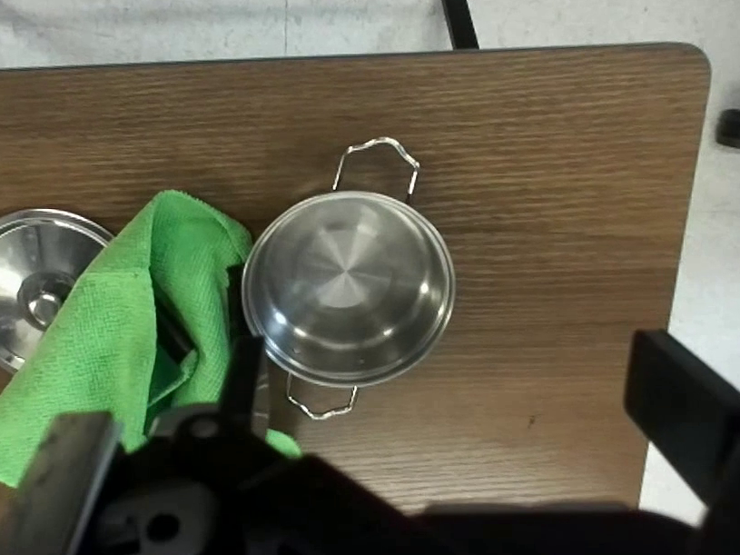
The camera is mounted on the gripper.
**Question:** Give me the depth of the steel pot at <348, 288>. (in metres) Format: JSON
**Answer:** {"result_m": 0.330}

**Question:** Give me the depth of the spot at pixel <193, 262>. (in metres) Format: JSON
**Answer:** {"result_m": 0.309}

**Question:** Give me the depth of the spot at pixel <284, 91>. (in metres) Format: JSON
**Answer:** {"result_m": 0.303}

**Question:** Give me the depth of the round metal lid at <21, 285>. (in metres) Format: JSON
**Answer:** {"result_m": 0.327}

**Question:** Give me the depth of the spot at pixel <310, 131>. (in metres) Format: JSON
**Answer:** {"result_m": 0.310}

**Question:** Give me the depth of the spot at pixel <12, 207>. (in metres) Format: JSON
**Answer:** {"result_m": 0.314}

